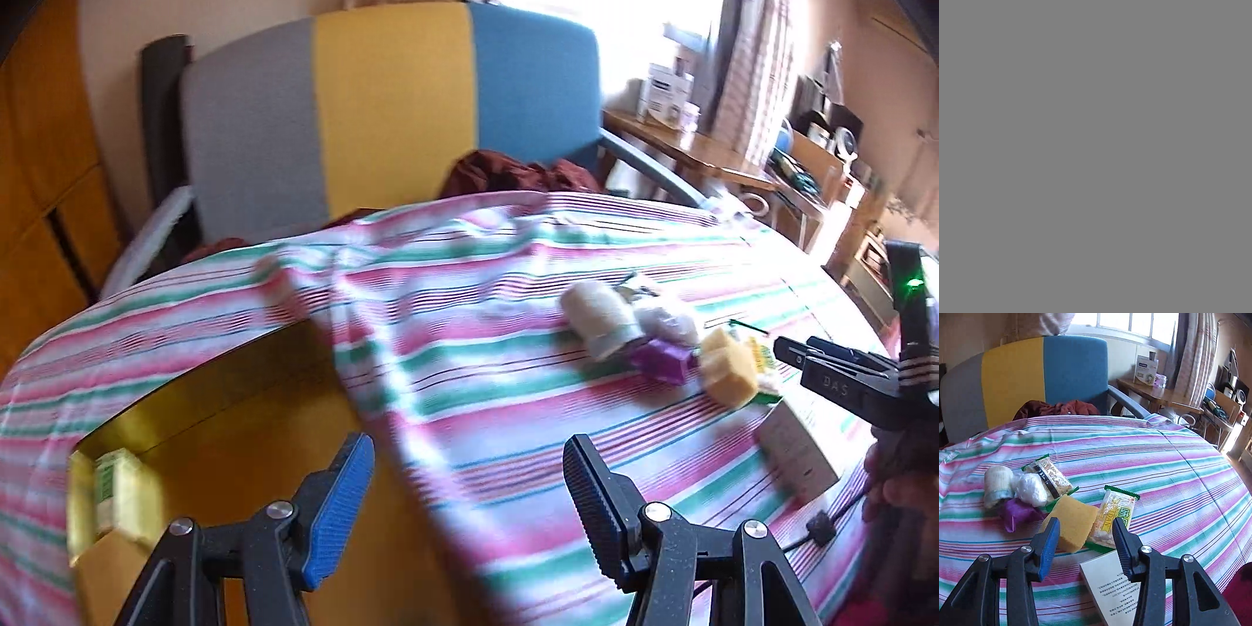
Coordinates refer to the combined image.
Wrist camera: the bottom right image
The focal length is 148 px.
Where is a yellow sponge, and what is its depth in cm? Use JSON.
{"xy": [1076, 526], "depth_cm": 17.5}
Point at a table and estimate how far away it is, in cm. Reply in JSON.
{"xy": [1173, 467], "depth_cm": 31.2}
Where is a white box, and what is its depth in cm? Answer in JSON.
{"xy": [1108, 585], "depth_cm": 11.4}
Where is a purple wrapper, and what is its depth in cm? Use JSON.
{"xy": [1016, 514], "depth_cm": 18.0}
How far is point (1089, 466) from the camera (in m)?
0.295
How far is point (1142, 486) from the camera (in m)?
0.268
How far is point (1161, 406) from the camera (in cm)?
80.6
